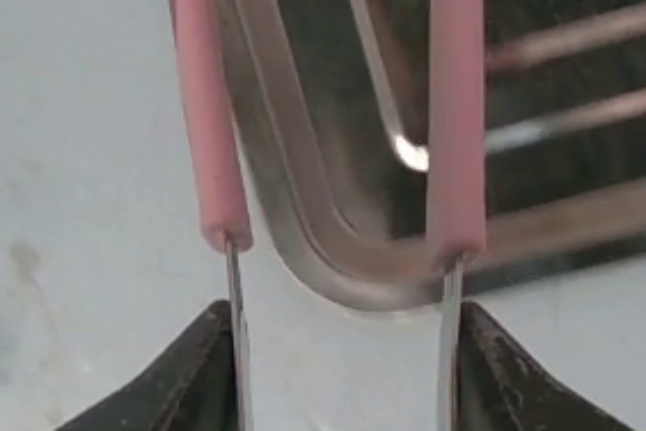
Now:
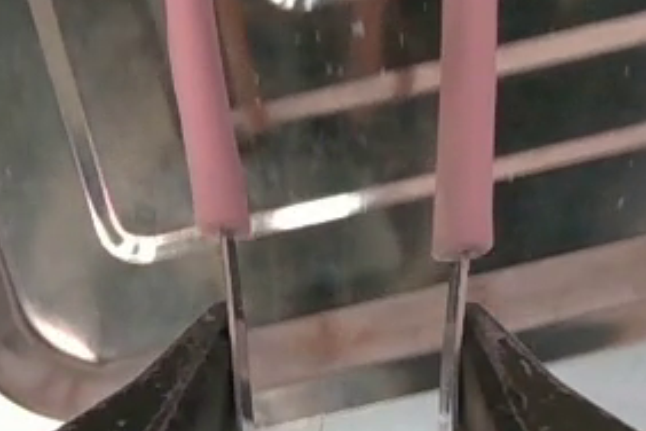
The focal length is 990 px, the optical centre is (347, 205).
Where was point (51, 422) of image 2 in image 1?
[360, 284]
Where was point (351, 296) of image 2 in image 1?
[576, 188]
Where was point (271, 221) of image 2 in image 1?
[517, 133]
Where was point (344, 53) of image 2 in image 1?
[568, 6]
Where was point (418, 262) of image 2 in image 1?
[630, 162]
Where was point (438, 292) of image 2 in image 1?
out of view
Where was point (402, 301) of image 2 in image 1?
[619, 193]
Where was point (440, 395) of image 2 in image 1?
out of view
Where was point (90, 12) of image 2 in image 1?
out of view
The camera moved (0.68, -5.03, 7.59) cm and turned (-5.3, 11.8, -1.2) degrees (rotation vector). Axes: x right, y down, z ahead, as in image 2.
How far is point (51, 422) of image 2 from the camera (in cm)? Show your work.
Match in image 1: (360, 284)
Lens distortion: small
Without the rotation = (360, 284) rotated by (5.3, -11.8, 1.2) degrees = (153, 191)
Shift in y = 191 - 422 = -231 px
Pixels from centre = 191 - 205 = -14 px
Depth = (focal length * move down - pixels from centre * move ahead) / shift = (990 * (-5.03) - (-14) * 7.59) / (-231) = (-4979.7 - (-106.26)) / (-231) = -4873.44 / (-231) = 21.1 cm
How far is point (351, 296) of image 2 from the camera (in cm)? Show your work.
Match in image 1: (576, 188)
Lens distortion: small
Without the rotation = (576, 188) rotated by (5.3, -11.8, 1.2) degrees = (370, 100)
Shift in y = 100 - 296 = -196 px
Pixels from centre = 100 - 205 = -105 px
Depth = (focal length * move down - pixels from centre * move ahead) / shift = (990 * (-5.03) - (-105) * 7.59) / (-196) = (-4979.7 - (-796.95)) / (-196) = -4182.75 / (-196) = 21.3 cm
